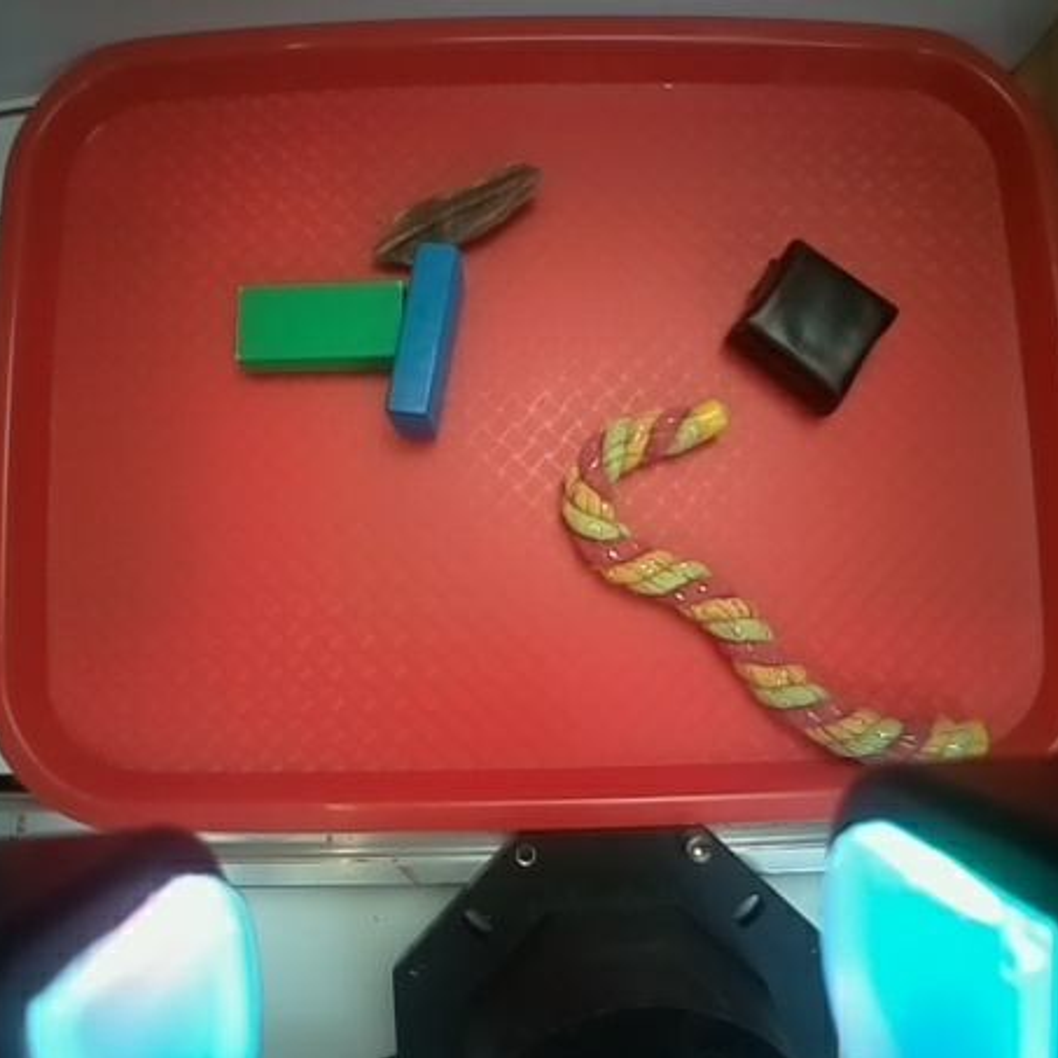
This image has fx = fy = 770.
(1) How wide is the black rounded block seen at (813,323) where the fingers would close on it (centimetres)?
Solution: Probably around 4.6 centimetres.
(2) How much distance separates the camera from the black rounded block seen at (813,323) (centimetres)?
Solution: Depth: 26.6 centimetres.
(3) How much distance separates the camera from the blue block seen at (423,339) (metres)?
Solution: The blue block seen at (423,339) sits about 0.257 metres away.
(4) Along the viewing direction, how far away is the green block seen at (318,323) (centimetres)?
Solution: 27.3 centimetres, roughly.
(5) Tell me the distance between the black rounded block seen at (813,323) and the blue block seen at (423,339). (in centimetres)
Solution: Roughly 13.5 centimetres.
